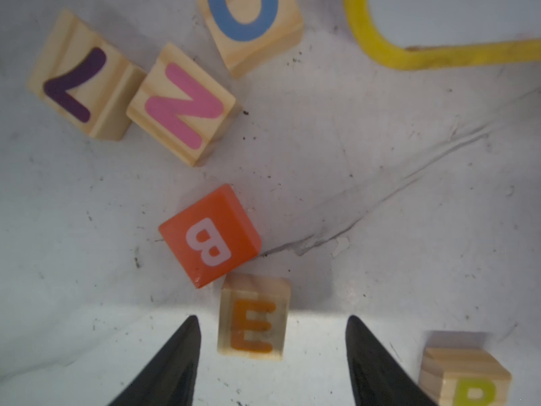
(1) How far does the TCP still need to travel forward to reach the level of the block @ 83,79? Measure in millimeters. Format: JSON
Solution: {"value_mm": 28}
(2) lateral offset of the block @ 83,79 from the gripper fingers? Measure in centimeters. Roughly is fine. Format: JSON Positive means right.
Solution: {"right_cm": -7}
